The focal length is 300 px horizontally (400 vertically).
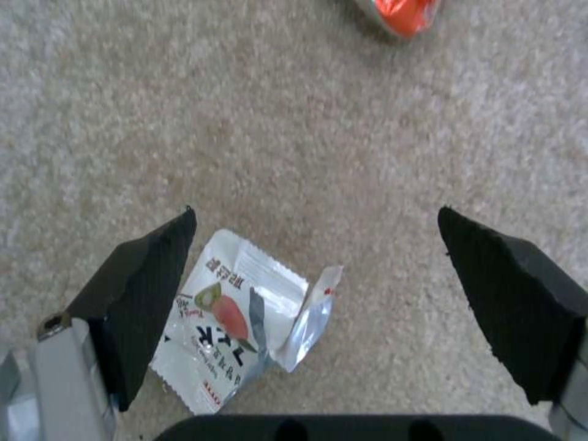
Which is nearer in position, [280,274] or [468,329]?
[280,274]

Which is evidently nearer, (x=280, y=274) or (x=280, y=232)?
(x=280, y=274)

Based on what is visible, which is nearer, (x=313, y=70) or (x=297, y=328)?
(x=297, y=328)

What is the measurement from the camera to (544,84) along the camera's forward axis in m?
0.180

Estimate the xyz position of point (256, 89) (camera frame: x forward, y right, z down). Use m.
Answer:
(0.169, -0.021, -0.056)

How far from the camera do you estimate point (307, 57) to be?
0.565ft

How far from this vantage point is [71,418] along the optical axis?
0.183 ft

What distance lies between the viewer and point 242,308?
0.421 ft

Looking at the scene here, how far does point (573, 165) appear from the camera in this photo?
0.176 m

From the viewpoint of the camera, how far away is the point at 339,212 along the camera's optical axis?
16.6cm

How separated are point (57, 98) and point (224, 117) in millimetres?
91

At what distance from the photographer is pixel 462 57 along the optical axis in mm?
179

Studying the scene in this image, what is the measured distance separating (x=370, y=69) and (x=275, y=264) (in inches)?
4.23

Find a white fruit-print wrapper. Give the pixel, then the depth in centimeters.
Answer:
(239,312), 12.9 centimeters

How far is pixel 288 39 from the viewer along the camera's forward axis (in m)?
0.172

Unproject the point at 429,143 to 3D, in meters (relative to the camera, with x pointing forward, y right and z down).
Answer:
(0.173, 0.079, -0.034)

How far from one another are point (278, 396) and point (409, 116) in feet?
0.456

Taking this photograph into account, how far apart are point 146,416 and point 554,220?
0.240 m
